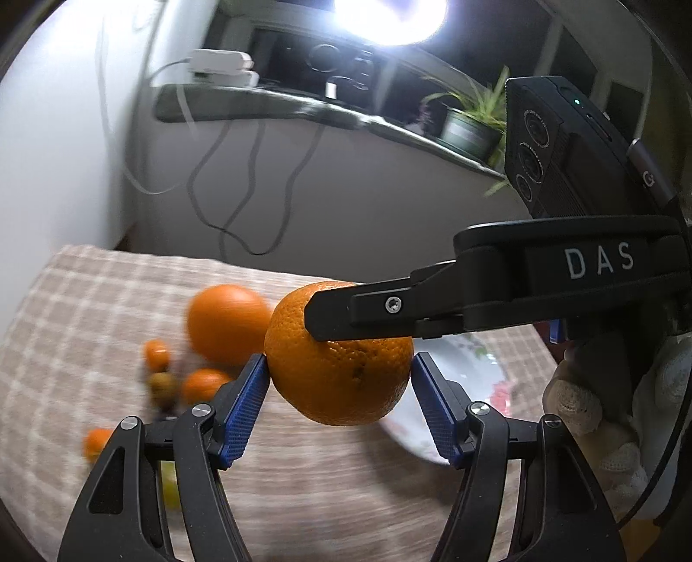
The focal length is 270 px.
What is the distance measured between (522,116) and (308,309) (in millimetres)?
113

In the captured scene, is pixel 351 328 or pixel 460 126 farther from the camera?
pixel 460 126

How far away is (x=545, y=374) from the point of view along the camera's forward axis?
331mm

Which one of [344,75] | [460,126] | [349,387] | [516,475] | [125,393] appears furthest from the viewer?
[460,126]

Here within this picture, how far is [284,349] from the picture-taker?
0.103 metres

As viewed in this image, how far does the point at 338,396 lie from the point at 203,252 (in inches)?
23.76

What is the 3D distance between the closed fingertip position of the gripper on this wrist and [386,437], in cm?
12.8

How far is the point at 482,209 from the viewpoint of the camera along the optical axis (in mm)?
640

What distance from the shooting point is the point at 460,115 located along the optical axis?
52.7 centimetres

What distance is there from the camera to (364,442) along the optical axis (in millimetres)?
196

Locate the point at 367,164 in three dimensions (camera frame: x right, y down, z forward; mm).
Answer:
(58, -263, 525)

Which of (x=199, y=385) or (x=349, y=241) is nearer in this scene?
(x=199, y=385)

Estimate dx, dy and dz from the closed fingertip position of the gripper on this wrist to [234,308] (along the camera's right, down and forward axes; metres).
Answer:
(-0.081, -0.019, 0.062)

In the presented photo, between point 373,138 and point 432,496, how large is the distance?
0.582 meters

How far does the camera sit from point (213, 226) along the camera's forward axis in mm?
542

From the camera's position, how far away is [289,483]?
0.502 feet

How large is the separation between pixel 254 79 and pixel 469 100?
1.793ft

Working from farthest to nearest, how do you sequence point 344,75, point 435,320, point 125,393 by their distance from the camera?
1. point 344,75
2. point 125,393
3. point 435,320

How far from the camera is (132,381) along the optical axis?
0.536ft

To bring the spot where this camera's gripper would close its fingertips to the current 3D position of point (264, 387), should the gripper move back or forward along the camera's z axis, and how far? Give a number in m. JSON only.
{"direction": "back", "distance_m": 0.021}

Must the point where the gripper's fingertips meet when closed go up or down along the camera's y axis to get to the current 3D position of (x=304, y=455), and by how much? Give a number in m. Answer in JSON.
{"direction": "down", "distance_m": 0.094}

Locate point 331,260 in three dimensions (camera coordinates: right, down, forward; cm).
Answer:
(-2.3, -6.9, 67.8)

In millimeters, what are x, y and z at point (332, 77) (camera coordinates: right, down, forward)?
(-19, -484, 472)

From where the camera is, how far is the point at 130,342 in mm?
186

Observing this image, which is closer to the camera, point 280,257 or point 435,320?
point 435,320

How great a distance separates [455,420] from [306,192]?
0.547 m

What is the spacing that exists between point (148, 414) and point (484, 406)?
223 millimetres
